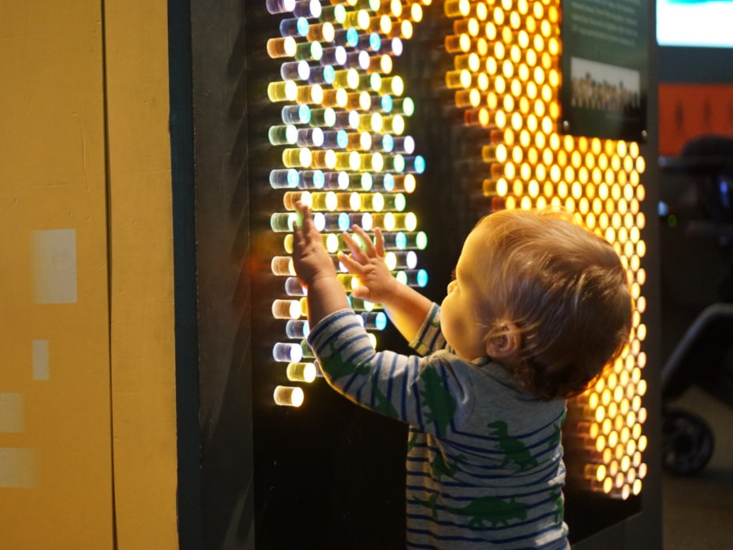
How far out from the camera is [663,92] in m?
4.37

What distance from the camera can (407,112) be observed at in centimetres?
123

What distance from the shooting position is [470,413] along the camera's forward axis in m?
1.02

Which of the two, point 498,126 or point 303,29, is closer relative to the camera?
point 303,29

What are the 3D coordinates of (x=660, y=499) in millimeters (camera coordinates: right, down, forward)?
(579, 443, 1925)

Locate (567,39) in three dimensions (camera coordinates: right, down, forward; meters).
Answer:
(0.33, -0.38, 1.59)

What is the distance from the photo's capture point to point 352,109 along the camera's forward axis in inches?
43.8

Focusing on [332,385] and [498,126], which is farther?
[498,126]

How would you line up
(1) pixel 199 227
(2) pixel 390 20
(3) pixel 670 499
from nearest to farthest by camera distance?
(1) pixel 199 227
(2) pixel 390 20
(3) pixel 670 499

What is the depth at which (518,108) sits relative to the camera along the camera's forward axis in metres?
1.45

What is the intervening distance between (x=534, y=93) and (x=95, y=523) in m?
0.90

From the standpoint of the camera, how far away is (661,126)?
172 inches

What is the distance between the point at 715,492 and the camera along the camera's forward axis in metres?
2.78

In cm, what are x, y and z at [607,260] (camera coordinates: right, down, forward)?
(26, -2, 106)

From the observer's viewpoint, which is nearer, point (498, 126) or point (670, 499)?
point (498, 126)

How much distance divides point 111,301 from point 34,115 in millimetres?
233

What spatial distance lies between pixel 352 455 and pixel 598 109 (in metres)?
0.81

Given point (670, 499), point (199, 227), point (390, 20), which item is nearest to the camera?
point (199, 227)

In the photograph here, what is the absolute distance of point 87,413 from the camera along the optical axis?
1.04m

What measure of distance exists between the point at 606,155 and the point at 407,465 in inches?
31.4

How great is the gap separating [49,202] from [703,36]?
13.1 ft

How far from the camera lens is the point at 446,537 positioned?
3.49 ft

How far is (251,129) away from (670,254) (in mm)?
3683
